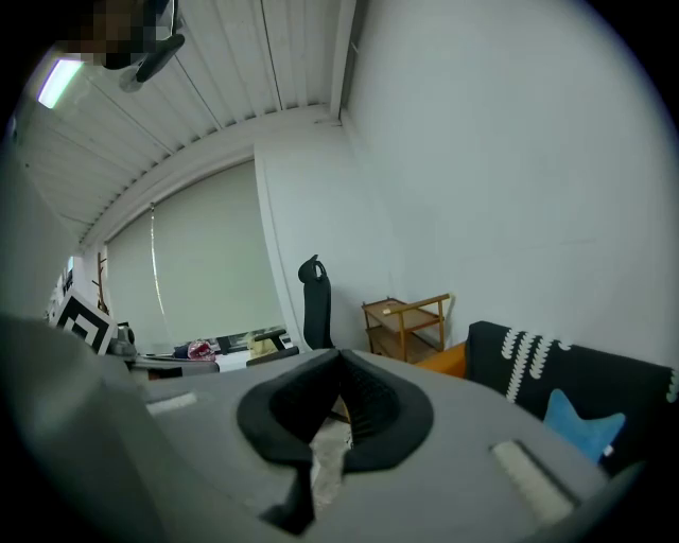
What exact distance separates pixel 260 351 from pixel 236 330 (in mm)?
427

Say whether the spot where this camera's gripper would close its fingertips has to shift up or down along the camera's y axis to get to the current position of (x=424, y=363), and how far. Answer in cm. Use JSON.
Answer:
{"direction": "down", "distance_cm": 33.2}

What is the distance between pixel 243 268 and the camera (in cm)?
151.1

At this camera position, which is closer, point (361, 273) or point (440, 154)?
point (440, 154)

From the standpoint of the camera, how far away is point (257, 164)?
1408 millimetres

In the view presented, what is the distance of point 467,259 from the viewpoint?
602mm

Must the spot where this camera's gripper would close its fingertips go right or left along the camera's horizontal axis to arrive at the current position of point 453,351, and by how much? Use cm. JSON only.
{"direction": "right", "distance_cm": 52.7}

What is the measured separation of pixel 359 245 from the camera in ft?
4.575

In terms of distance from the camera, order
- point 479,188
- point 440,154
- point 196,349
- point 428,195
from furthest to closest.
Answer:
point 196,349
point 428,195
point 440,154
point 479,188

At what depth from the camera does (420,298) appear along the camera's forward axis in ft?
3.331

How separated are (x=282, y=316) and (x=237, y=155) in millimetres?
1908

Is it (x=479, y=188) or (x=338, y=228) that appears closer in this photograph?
(x=479, y=188)

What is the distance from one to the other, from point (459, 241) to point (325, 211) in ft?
3.608

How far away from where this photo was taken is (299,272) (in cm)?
114.3

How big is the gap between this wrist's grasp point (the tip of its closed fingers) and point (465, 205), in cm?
77.8

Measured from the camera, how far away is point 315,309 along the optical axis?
0.980 m

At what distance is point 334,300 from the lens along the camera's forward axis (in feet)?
4.554

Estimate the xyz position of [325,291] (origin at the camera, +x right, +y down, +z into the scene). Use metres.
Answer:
(-0.060, 0.101, 0.859)

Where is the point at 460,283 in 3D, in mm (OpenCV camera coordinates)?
(596, 55, 662)

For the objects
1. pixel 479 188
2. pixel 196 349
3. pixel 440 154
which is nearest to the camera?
pixel 479 188

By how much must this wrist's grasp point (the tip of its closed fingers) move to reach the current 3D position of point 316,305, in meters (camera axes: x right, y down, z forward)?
(-0.111, 0.151, 0.855)

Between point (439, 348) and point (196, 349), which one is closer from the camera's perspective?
point (439, 348)

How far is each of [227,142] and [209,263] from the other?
1447mm

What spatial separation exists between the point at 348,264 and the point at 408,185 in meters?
0.777

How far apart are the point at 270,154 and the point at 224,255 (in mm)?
1169

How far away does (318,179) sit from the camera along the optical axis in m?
1.415

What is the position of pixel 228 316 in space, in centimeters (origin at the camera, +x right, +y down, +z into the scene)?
(-114.0, 47.1, 150.3)
